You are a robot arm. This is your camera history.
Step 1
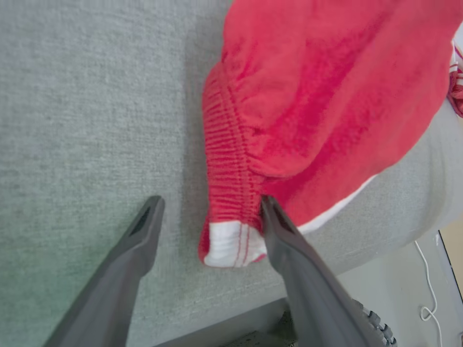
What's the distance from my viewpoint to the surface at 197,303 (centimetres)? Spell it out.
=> Eleven centimetres.
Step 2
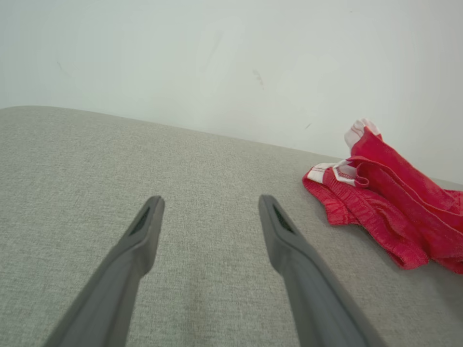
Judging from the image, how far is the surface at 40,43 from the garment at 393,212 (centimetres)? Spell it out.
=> Sixty-six centimetres.
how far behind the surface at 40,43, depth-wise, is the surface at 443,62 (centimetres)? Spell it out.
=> Fourteen centimetres.
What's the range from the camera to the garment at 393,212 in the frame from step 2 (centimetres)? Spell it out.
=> Twenty-three centimetres.
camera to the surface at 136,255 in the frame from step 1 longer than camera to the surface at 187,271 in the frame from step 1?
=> No.
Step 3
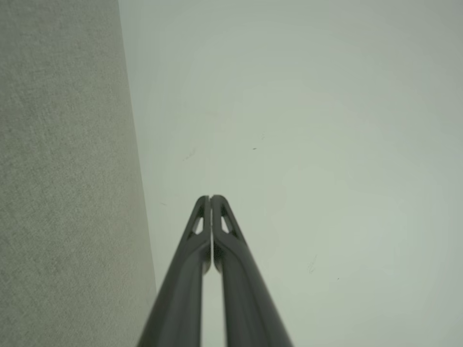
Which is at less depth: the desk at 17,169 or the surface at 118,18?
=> The desk at 17,169.
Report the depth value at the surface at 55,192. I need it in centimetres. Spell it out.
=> Sixteen centimetres.
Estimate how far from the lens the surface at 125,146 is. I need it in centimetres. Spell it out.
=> Thirty centimetres.
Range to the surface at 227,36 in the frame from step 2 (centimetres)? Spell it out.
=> Forty-eight centimetres.
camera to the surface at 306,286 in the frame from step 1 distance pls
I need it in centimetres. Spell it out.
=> Seven centimetres.
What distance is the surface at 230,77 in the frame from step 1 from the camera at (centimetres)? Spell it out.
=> Ten centimetres.
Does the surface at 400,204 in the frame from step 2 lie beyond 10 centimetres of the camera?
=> Yes.
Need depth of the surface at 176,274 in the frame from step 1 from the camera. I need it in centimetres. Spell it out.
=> Eleven centimetres.
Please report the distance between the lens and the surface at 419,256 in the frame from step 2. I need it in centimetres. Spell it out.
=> Twenty-three centimetres.
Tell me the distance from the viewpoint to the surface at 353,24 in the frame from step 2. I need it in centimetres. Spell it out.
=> Fifty centimetres.
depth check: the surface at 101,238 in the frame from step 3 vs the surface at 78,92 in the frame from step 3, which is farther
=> The surface at 101,238 in the frame from step 3.
